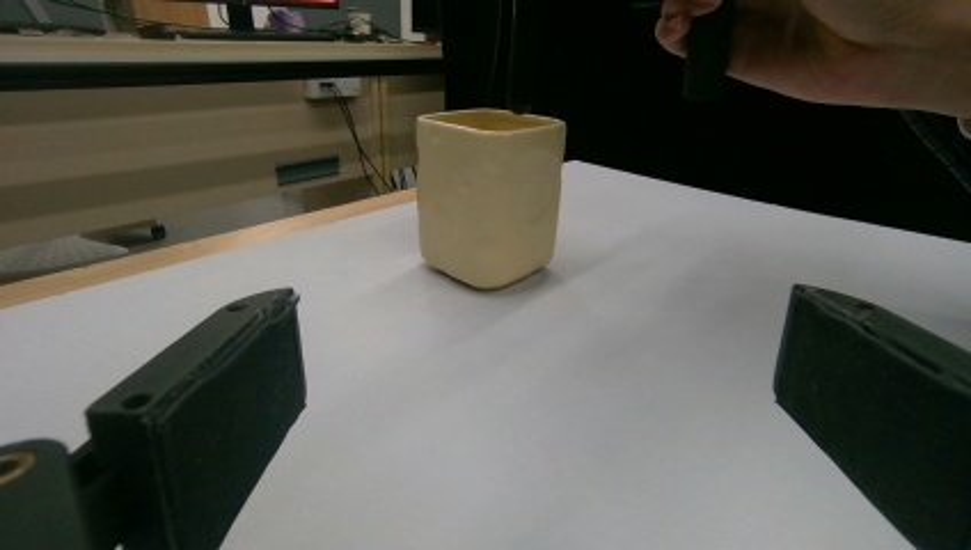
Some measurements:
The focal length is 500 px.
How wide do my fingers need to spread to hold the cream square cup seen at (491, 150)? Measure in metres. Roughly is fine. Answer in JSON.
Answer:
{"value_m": 0.10}
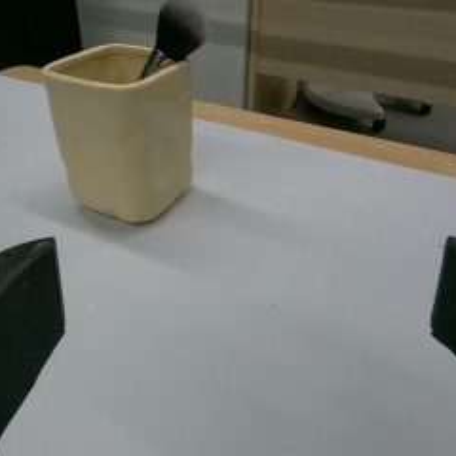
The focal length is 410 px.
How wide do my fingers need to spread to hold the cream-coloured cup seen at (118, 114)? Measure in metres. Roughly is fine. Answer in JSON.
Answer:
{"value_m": 0.10}
